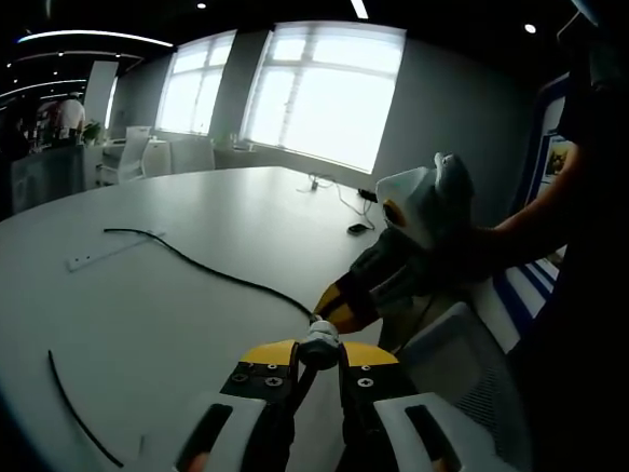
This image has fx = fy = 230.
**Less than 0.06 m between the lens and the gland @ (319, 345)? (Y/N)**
N

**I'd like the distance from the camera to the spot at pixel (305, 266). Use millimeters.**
564 mm

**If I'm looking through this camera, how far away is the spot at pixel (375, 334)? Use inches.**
15 in

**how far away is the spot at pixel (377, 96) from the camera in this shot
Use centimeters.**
207 cm

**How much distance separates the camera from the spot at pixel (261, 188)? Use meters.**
1.19 m

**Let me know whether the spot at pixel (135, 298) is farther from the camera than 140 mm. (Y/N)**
Y

